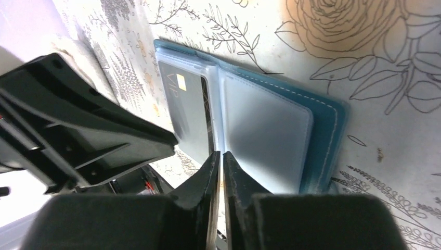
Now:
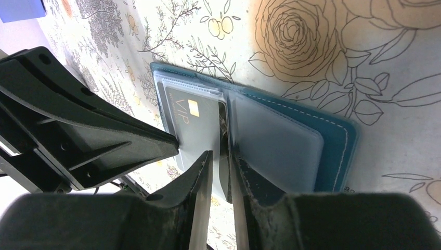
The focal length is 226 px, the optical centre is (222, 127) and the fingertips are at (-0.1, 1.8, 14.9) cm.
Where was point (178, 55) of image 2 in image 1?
[193, 28]
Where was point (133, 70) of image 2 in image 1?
[145, 44]
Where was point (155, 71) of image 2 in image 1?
[158, 48]
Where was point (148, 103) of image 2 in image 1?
[159, 81]
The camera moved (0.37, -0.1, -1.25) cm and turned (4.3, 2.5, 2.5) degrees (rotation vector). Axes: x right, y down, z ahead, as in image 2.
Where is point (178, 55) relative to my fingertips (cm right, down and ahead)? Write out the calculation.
Same point in image 1: (193, 28)
Lens distortion: small
Without the rotation = (193, 28) rotated by (-4.3, -2.5, -2.5) degrees = (180, 49)
Shift in y = 49 − 55 = -6 px, too small to triangulate
Depth ≈ 15.8 cm
Right of the camera = (x − centre x) × depth ÷ focal length = (178 − 222) × 15.8 ÷ 226 = -3.1 cm
Down from the camera = (y − centre y) × depth ÷ focal length = (55 − 127) × 15.8 ÷ 226 = -5.0 cm
From the fingertips = (right, down, depth) − fingertips = (-3.1, -5.0, 15.8) − (-0.1, 1.8, 14.9) = (-3.0, -6.8, 0.9) cm
If I closed now, would that point be between the fingertips? no
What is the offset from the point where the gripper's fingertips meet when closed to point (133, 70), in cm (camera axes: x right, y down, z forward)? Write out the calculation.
Same point in image 1: (145, 44)
Lens distortion: small
Without the rotation = (145, 44) rotated by (-4.3, -2.5, -2.5) degrees = (133, 65)
Shift in y = 65 − 70 = -5 px, too small to triangulate
Depth ≈ 23.1 cm
Right of the camera = (x − centre x) × depth ÷ focal length = (133 − 222) × 23.1 ÷ 226 = -9.1 cm
Down from the camera = (y − centre y) × depth ÷ focal length = (70 − 127) × 23.1 ÷ 226 = -5.8 cm
From the fingertips = (right, down, depth) − fingertips = (-9.1, -5.8, 23.1) − (-0.1, 1.8, 14.9) = (-9.0, -7.6, 8.2) cm
If I closed now, would that point be between the fingertips? no
